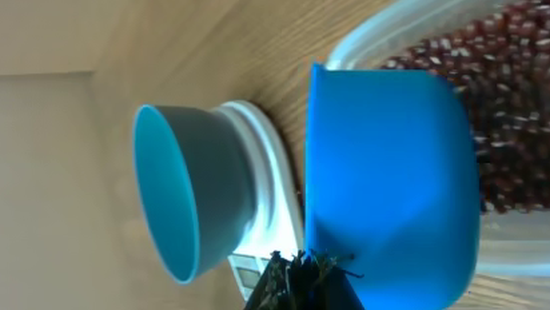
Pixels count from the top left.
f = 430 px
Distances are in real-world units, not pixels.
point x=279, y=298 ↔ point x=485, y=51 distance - 150 mm.
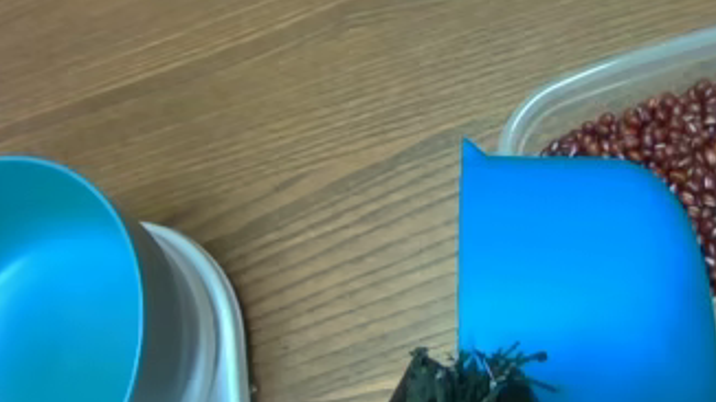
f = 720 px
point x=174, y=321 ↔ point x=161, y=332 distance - 16 mm.
